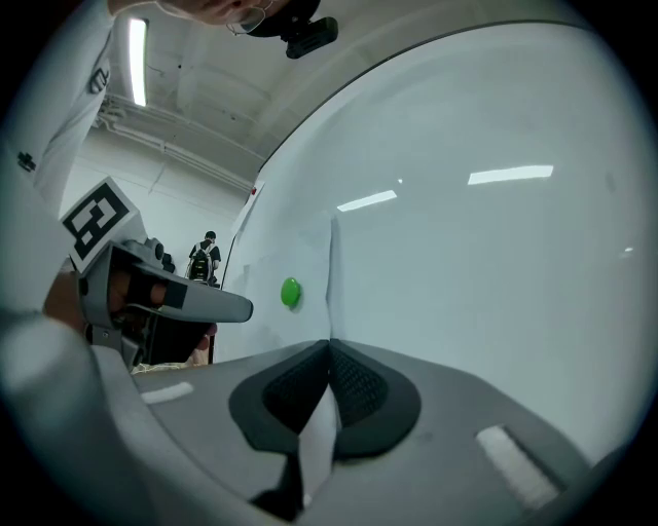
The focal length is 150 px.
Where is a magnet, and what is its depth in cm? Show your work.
Location: (290, 293)
Edge pixels: (291, 277), (291, 309)
Apparent size = 309 - 277 = 32 px
True size ≈ 3.3 cm
Depth = focal length × true size / apparent size = 150 × 3.3 / 32 = 15.5 cm
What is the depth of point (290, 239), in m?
0.199
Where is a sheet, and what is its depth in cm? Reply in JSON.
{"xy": [309, 320], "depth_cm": 13.5}
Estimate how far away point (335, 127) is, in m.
0.202
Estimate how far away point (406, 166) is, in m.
0.102
